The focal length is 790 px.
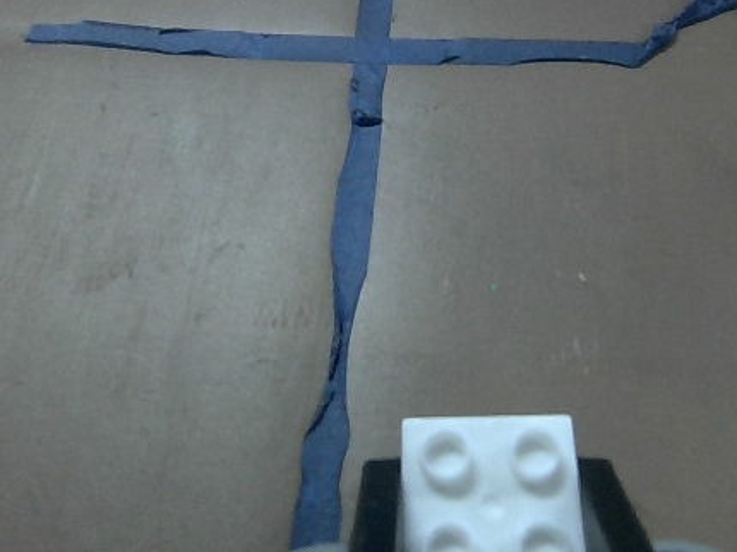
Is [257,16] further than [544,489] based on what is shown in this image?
Yes

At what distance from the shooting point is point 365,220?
0.663 feet

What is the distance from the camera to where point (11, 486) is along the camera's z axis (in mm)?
180

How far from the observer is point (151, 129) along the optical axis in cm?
22.1

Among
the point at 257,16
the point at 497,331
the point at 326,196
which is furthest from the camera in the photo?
the point at 257,16

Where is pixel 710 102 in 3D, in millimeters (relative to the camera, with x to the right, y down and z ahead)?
(95, -48, 210)

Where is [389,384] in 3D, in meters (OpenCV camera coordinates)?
(0.005, 0.025, 0.182)

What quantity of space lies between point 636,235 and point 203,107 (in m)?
0.123

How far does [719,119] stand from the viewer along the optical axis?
207 millimetres

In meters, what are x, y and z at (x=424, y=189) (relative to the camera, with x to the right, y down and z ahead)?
(0.014, -0.023, 0.205)

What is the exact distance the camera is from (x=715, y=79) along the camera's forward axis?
0.699 ft

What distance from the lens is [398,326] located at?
188 mm

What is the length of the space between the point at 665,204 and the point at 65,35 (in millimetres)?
180

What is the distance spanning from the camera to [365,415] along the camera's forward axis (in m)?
0.179

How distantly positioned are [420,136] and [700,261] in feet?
0.260

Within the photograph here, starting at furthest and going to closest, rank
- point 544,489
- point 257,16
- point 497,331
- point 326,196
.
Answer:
point 257,16, point 326,196, point 497,331, point 544,489

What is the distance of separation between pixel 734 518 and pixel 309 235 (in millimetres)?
116

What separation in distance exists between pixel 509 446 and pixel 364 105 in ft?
0.363

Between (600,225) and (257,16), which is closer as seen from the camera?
(600,225)

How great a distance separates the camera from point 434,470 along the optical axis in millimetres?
145

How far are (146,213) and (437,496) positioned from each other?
0.110 m

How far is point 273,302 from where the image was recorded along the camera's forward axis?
19.4cm
